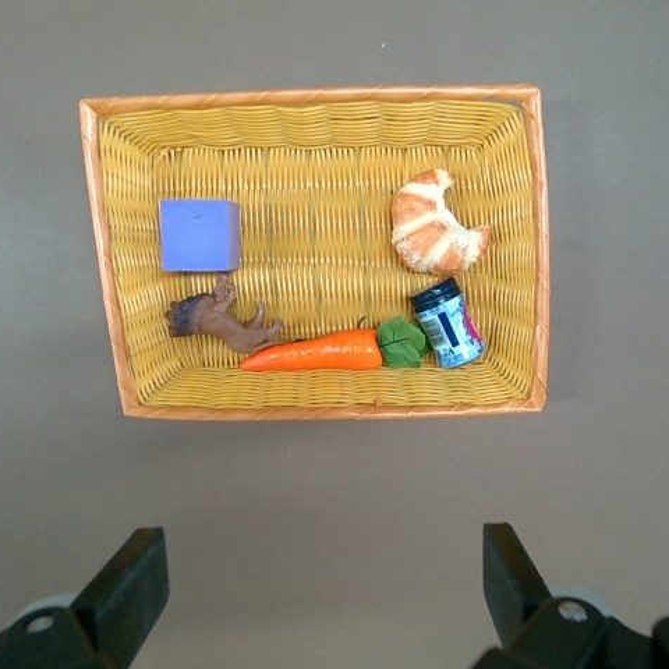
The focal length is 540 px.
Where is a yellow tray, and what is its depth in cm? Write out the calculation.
Pixel: (110, 251)
Endpoints: (99, 262), (548, 248)
Span in pixels = √((548 − 99)² + (262 − 248)²) = 449 px
True span ≈ 39.4 cm
Depth = focal length × true span ÷ span in pixels = 540 × 39.4 ÷ 449 = 47.4 cm
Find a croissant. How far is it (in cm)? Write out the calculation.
Pixel: (436, 225)
Endpoints: (401, 187), (465, 270)
Span in pixels = √((465 − 401)² + (270 − 187)²) = 105 px
True span ≈ 9.6 cm
Depth = focal length × true span ÷ span in pixels = 540 × 9.6 ÷ 105 = 49.4 cm
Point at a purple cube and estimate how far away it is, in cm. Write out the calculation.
Pixel: (200, 232)
Endpoints: (160, 235), (240, 235)
Span in pixels = 240 − 160 = 80 px
True span ≈ 6.8 cm
Depth = focal length × true span ÷ span in pixels = 540 × 6.8 ÷ 80 = 45.9 cm
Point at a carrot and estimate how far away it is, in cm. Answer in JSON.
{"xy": [319, 353], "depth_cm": 52.0}
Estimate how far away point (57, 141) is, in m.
0.523
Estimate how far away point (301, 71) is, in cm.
50.9
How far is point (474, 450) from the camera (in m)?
0.564
